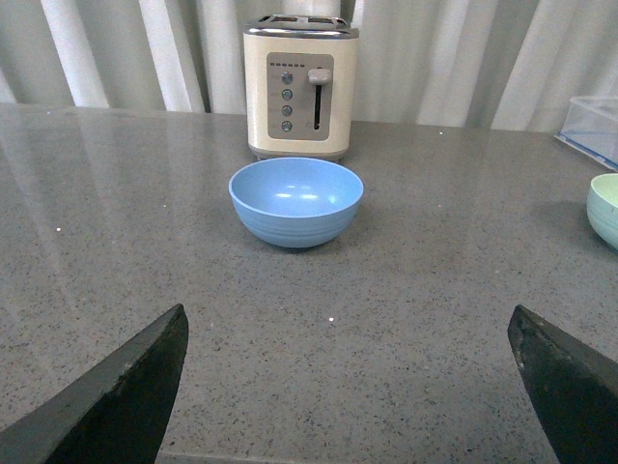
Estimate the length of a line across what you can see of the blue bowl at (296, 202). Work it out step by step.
Actual size ≈ 11.6 cm
Edge pixels: (232, 202), (358, 202)
Size in pixels = 358 − 232 = 126 px
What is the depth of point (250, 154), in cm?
60.4
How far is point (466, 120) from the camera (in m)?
0.765
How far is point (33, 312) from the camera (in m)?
0.296
